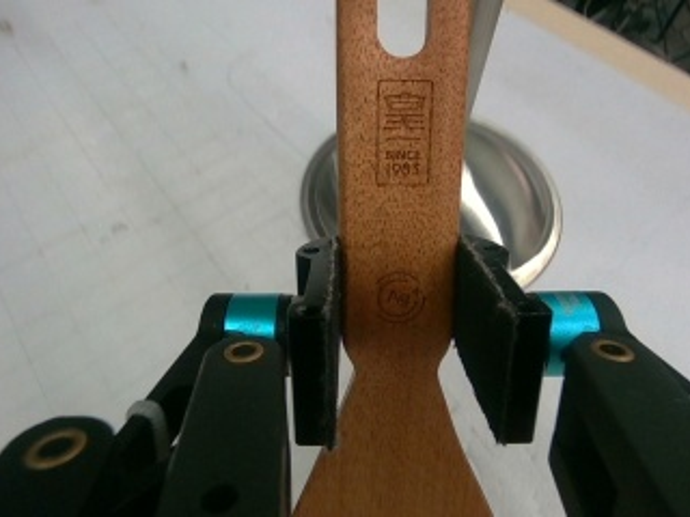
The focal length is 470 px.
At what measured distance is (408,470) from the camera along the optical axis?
0.093 meters

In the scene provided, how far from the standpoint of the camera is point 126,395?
0.680 feet

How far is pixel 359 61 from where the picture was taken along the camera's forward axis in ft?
0.255

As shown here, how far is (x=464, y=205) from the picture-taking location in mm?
256

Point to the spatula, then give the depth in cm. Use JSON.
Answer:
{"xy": [399, 205], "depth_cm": 8.4}

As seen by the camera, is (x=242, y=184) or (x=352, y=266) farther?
(x=242, y=184)

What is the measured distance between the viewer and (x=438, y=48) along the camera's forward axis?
7.9cm

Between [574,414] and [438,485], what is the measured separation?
0.120 ft

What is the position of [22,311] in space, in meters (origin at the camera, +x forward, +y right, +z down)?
(0.230, -0.158, 0.026)

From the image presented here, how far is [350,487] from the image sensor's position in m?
0.095

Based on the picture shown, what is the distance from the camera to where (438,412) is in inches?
3.63

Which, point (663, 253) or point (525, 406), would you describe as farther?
point (663, 253)

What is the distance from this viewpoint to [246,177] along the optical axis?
0.278 meters

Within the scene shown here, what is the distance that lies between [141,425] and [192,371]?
1.3cm

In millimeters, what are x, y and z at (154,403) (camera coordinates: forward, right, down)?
(67, -27, 21)

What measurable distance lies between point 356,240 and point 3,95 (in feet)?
1.135

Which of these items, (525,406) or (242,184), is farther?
(242,184)

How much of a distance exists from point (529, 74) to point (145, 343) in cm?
30.7
